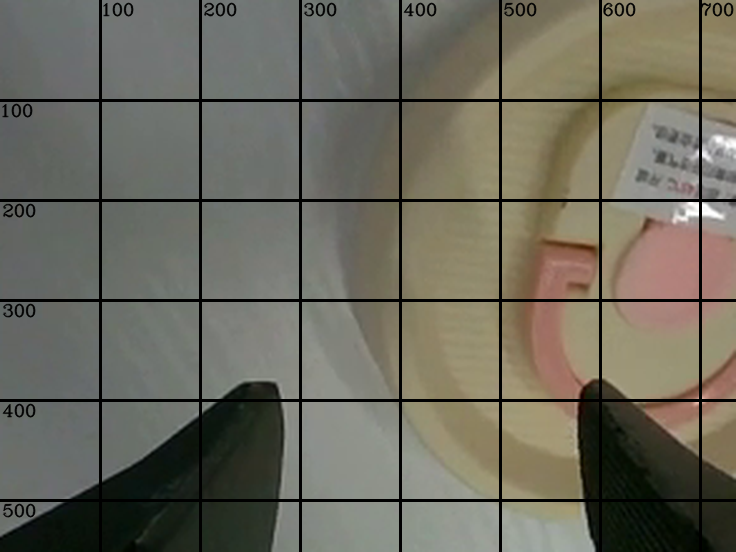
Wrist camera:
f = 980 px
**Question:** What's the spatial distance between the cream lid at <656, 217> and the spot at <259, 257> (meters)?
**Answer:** 0.074 m

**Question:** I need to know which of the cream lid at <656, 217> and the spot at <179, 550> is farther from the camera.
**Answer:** the cream lid at <656, 217>

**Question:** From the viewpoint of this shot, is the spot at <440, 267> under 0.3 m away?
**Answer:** yep

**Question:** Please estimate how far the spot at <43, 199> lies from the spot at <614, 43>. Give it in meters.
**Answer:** 0.102 m

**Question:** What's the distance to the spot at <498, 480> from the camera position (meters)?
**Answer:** 0.199 m

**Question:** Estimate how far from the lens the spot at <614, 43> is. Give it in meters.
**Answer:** 0.166 m

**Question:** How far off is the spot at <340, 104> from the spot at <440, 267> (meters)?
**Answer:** 0.035 m

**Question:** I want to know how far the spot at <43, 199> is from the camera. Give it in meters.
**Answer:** 0.174 m

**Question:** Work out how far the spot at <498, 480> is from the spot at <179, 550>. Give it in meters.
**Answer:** 0.116 m

